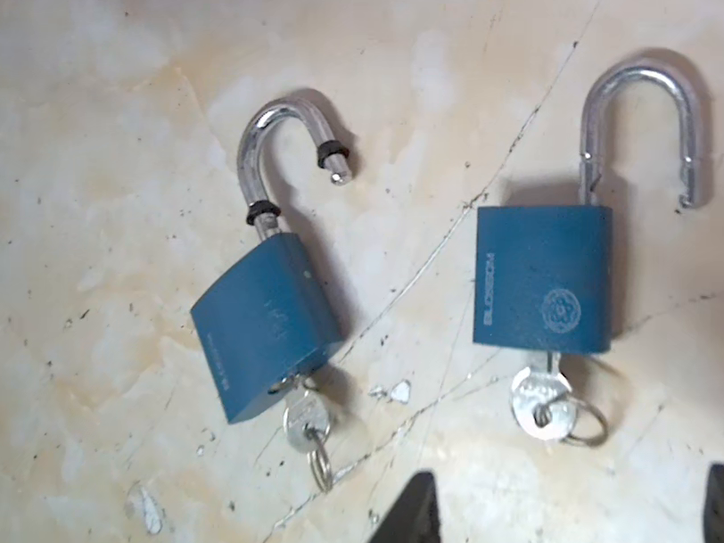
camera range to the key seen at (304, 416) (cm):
20.8
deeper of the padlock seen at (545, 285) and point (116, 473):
point (116, 473)
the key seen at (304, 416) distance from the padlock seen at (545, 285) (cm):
9.2
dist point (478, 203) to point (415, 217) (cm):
2.2
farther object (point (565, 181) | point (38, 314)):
point (38, 314)
